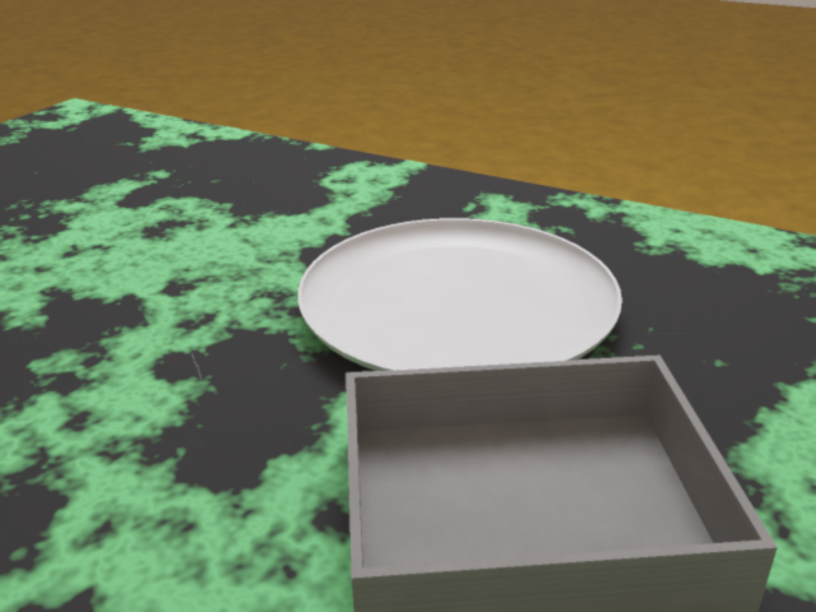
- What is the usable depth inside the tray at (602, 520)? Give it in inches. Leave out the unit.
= 1.0
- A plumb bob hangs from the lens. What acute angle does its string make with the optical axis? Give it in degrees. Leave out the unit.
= 59
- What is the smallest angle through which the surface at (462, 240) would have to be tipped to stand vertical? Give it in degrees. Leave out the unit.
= 70
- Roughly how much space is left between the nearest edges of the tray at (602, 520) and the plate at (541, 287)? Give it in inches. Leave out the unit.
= 0.5
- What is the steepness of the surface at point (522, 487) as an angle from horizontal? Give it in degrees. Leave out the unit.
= 0
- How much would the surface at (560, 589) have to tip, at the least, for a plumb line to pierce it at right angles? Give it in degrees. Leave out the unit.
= 90
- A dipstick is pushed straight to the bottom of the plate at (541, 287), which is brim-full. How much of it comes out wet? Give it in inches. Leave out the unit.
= 0.4
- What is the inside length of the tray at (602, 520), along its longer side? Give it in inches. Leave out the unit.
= 4.2
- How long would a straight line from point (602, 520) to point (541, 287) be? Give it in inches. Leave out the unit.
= 5.9
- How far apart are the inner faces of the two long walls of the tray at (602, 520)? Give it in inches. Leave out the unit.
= 3.3
